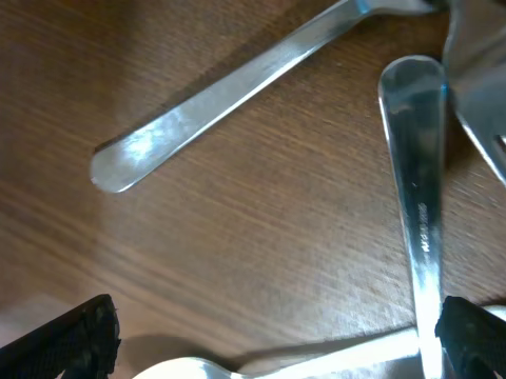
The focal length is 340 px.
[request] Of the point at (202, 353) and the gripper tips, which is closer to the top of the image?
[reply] The gripper tips.
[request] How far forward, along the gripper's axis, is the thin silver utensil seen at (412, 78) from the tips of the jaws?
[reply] Around 4 centimeters.
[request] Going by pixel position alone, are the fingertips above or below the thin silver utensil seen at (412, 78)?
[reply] Below.
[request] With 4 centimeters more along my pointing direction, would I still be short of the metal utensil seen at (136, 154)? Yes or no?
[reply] Yes.
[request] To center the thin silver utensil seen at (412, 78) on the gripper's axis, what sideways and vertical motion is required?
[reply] Right by 4 centimeters, up by 6 centimeters.
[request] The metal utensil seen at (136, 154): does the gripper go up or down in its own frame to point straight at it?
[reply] Up.
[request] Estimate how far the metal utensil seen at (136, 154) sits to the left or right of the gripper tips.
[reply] Left by 6 centimeters.
